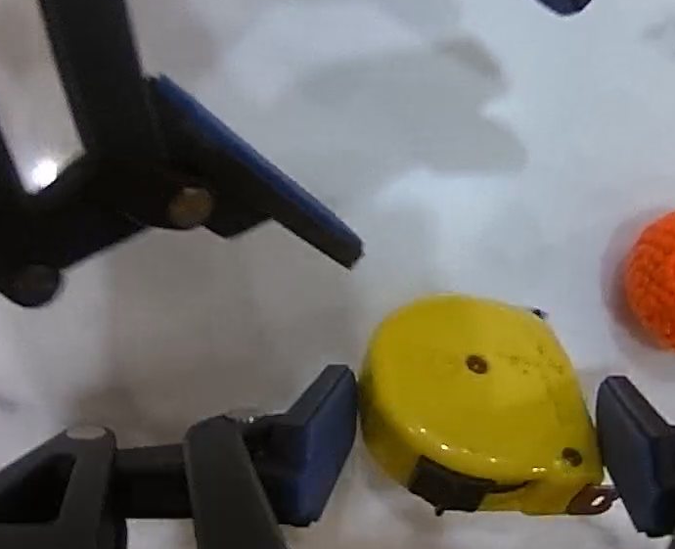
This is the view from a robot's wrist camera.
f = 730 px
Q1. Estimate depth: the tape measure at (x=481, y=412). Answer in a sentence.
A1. It's roughly 0.125 m from the lens.

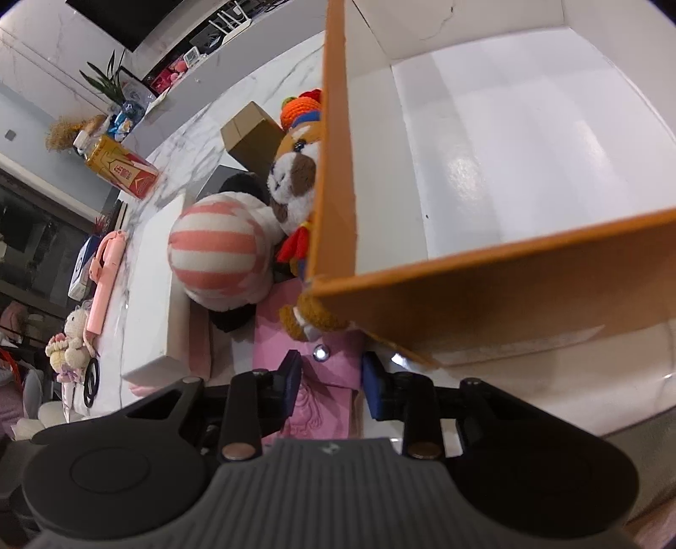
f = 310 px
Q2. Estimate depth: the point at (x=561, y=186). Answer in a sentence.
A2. It's roughly 0.143 m from the lens.

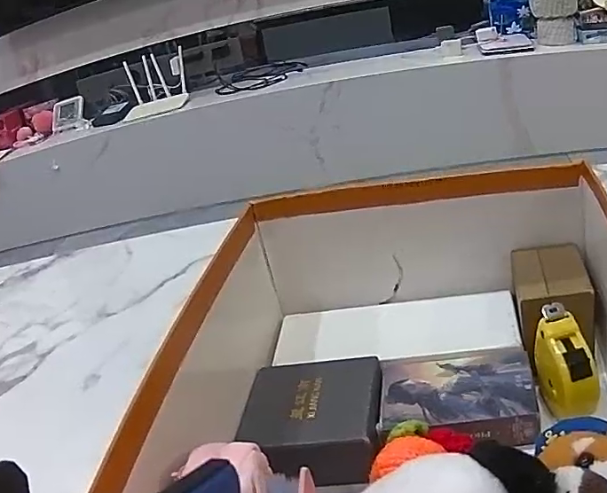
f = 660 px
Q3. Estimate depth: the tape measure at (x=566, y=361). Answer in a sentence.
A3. It's roughly 0.285 m from the lens.

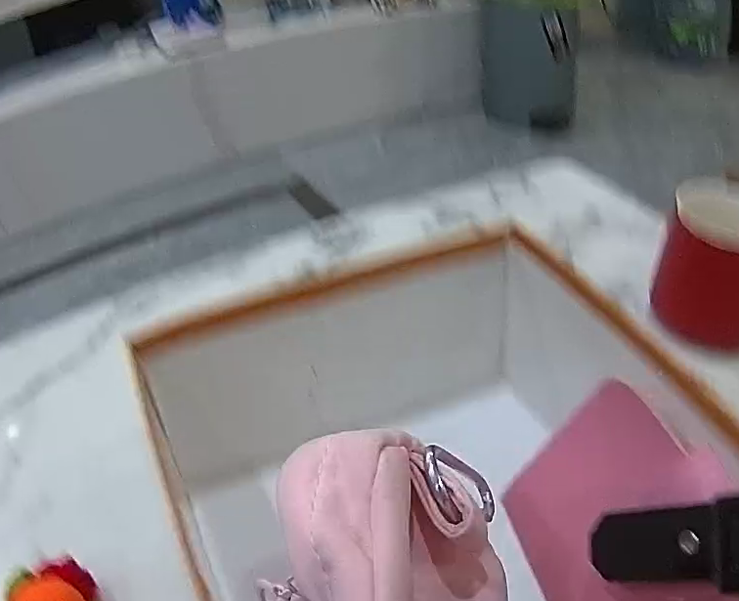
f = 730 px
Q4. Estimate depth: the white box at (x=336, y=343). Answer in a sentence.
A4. It's roughly 0.349 m from the lens.

